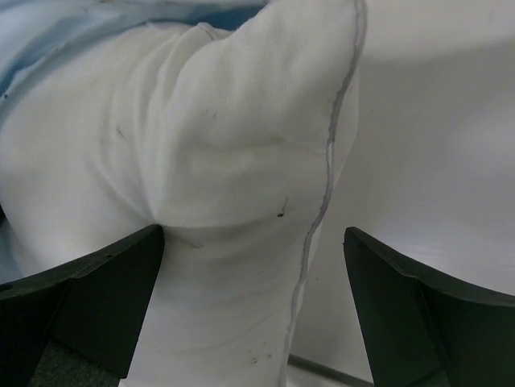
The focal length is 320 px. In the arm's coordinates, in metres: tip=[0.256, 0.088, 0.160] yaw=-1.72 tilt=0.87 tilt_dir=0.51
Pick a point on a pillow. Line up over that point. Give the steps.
Pillow: at (234, 161)
Spot straight below the gripper: (252, 231)
Error right in the image ≈ 0.002 m
Error up in the image ≈ 0.035 m
Image right, in the arm's axes = (cos(yaw), sin(yaw)) = (cos(-1.72), sin(-1.72)) = (-0.149, -0.989)
Image up, in the arm's axes = (-sin(yaw), cos(yaw)) = (0.989, -0.149)
Move = error right × image right + error up × image up = 0.002 × (-0.149, -0.989) + 0.035 × (0.989, -0.149) = (0.034, -0.007) m
New position = tip + move = (0.256, 0.088) + (0.034, -0.007) = (0.290, 0.081) m
Distance to move = √(0.034² + (-0.007)²) = 0.035 m
Already lined up (within 0.02 m)? 0.035 ≥ 0.02, so no
